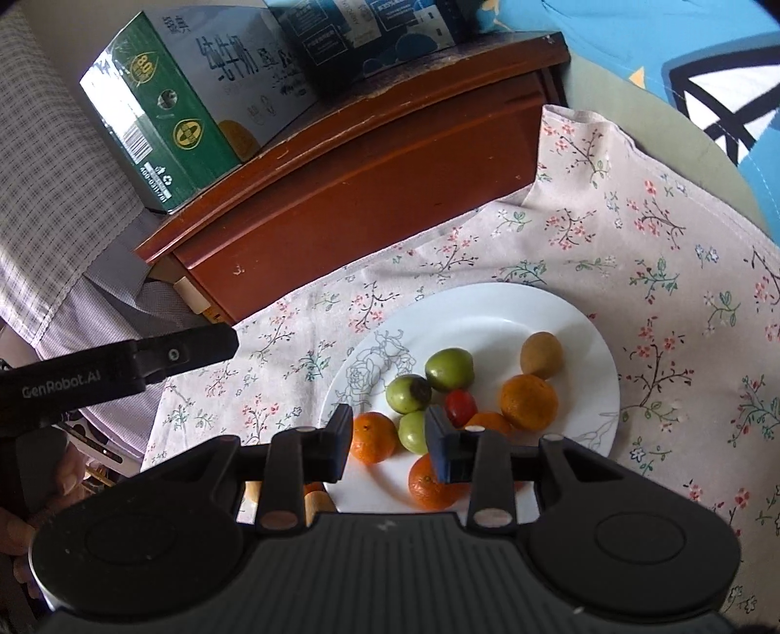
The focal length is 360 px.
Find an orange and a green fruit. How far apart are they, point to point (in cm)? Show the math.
Orange: pixel (375, 437), depth ≈ 22.0 cm
Green fruit: pixel (407, 392), depth ≈ 22.5 cm
Gap across the image ≈ 3.4 cm
Depth gap = 22.5 − 22.0 = 0.5 cm
Straight-line distance = √(gap across the image² + depth gap²) = √(3.4² + 0.5²) = 3.4 cm
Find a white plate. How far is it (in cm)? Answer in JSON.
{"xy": [488, 320], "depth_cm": 26.7}
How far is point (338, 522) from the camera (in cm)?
5.6
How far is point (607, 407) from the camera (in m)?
0.174
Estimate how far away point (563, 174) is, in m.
0.286
